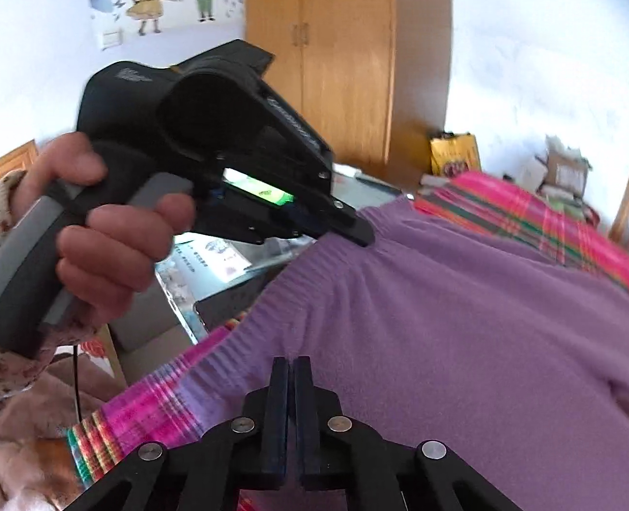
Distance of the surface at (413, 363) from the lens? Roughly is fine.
14 cm, roughly.
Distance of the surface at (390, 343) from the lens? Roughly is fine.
15 cm, roughly.
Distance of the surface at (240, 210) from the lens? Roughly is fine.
18 cm, roughly.
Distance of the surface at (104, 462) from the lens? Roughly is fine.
11 cm, roughly.
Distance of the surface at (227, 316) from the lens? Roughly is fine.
37 cm, roughly.
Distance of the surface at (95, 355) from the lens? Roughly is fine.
52 cm, roughly.
